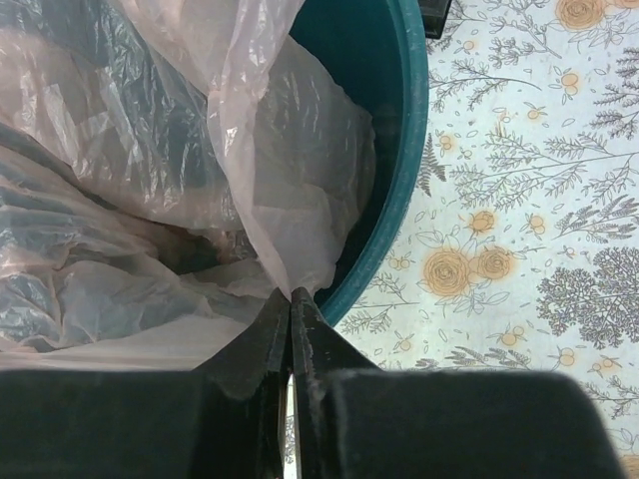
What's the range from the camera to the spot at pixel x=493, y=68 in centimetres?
41.2 centimeters

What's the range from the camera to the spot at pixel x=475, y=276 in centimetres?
39.8 centimeters

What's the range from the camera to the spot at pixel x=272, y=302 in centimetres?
12.6 centimeters

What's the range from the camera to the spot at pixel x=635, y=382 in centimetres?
36.6 centimeters

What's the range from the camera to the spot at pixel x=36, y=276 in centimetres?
17.6 centimeters

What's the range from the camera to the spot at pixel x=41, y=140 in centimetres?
19.7 centimeters

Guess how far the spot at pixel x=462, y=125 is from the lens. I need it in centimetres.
41.2 centimeters

